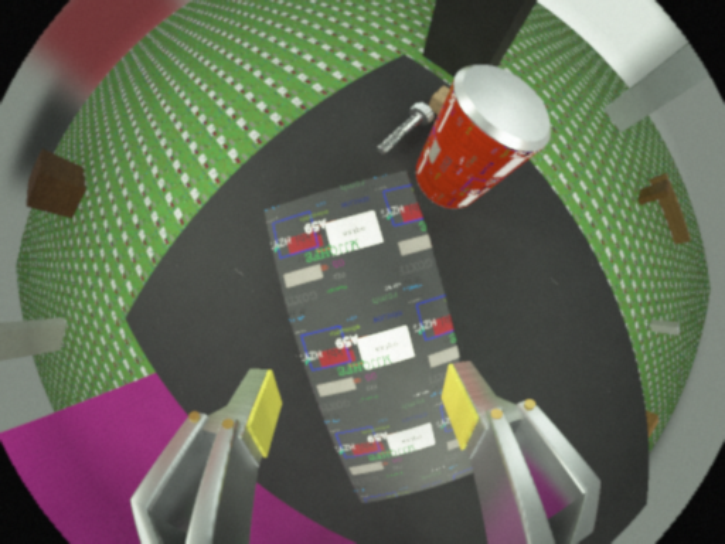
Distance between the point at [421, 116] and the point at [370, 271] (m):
0.17
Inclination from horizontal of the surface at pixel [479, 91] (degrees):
0
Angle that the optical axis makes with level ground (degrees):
87
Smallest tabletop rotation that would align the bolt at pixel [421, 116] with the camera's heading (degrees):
44
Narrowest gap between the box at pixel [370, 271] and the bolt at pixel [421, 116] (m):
0.05
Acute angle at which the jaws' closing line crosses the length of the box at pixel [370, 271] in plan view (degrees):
76
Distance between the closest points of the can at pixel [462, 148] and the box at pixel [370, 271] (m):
0.03
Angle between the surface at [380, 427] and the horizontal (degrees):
0
